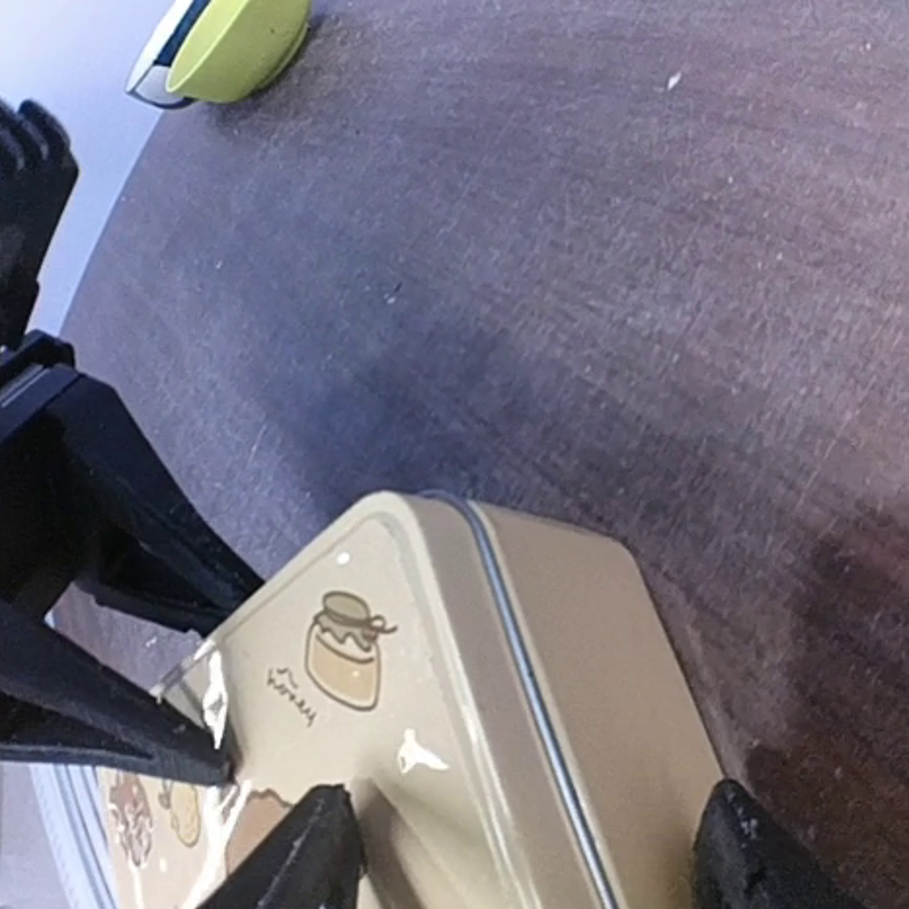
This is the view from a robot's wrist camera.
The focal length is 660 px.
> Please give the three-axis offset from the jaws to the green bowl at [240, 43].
Left by 15.6cm, up by 18.3cm and forward by 30.5cm
